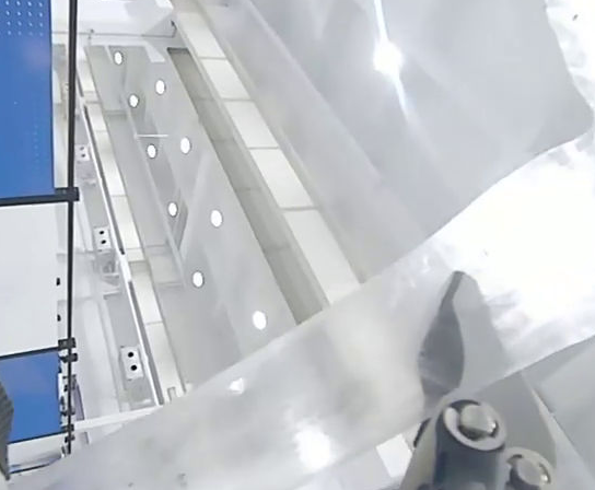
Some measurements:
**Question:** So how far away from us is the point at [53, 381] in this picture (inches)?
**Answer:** 138.1 in from the camera.

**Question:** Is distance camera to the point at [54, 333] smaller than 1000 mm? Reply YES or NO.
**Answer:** NO.

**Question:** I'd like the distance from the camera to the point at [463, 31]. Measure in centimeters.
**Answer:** Its depth is about 508.8 cm.

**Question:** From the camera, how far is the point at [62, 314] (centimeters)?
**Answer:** 308.0 cm, roughly.

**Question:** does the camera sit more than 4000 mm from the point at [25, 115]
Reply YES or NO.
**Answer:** NO.

